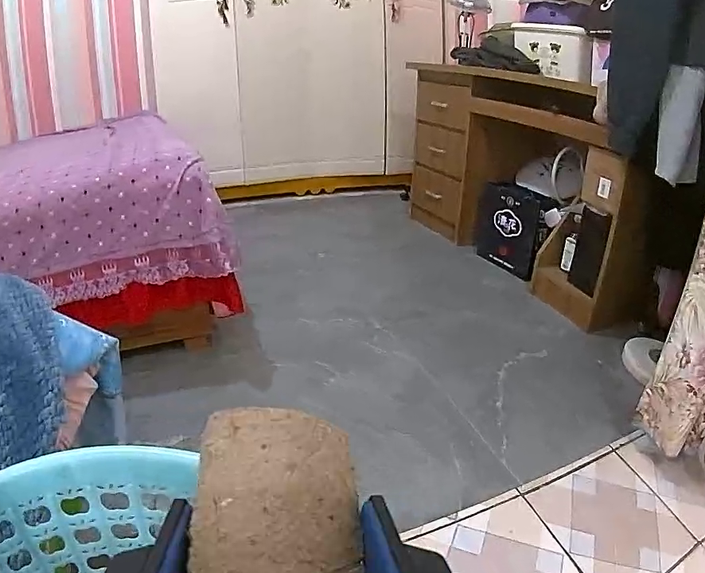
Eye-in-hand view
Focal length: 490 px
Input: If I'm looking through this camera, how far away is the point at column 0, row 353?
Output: 35.5 cm
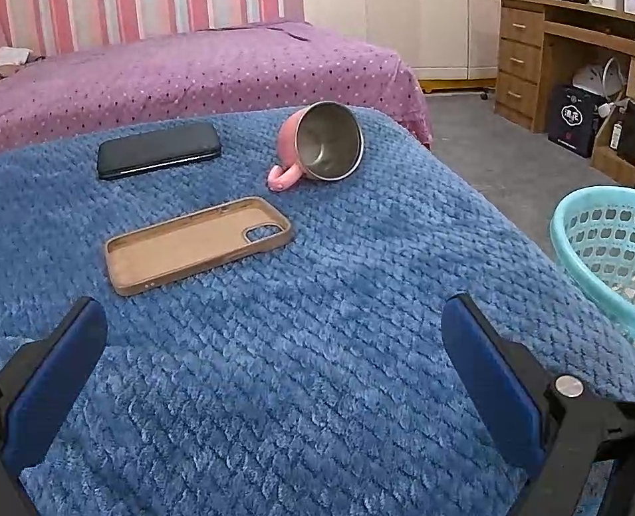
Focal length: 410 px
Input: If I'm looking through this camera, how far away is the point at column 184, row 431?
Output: 18.9 cm
